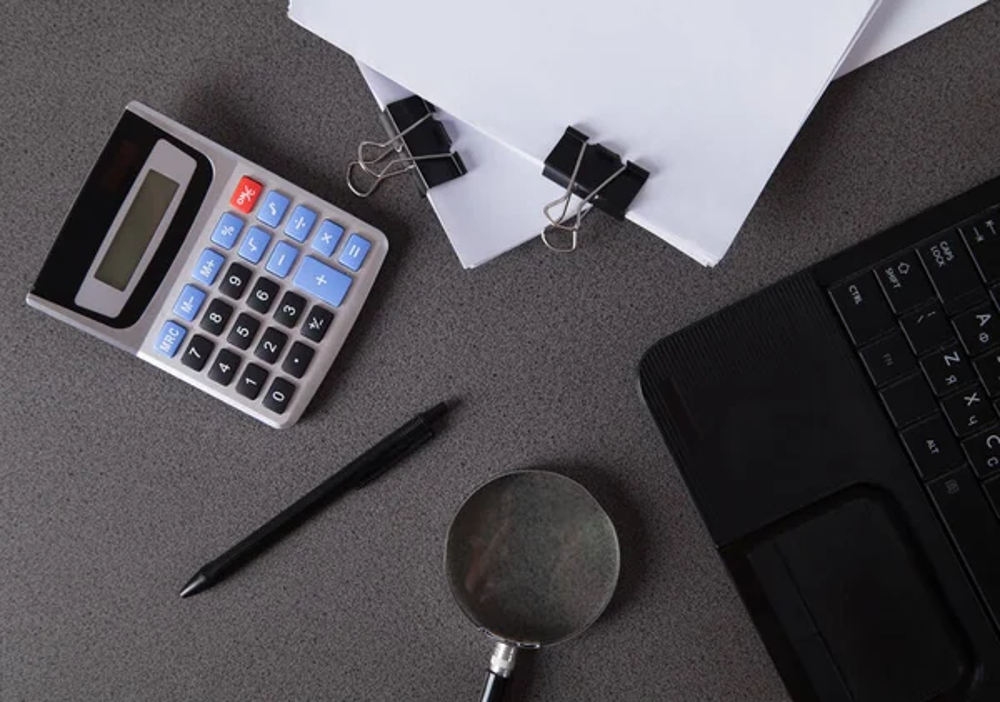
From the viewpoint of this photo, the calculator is 23 inches away.
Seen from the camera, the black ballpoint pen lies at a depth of 23 inches.
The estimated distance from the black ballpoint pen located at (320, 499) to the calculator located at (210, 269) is 4 inches.
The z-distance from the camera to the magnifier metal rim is 23 inches.
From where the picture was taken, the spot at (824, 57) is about 22 inches away.
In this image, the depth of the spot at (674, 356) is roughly 23 inches.
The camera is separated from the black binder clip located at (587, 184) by 22 inches.
